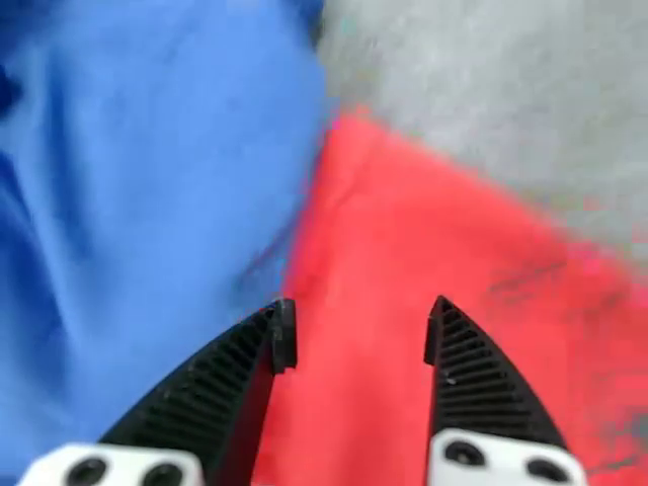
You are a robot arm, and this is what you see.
depth reading for the crumpled blue shirt at (132, 201) (inches) ... 6.4
depth reading for pixel (169, 149) (inches) ... 6.3
depth reading for pixel (431, 52) (inches) ... 5.9
depth reading for pixel (384, 131) (inches) ... 6.1
depth reading for pixel (87, 267) (inches) ... 6.6
depth reading for pixel (623, 96) (inches) ... 6.0
sensor-to-pixel (142, 143) distance (inches) ... 6.3
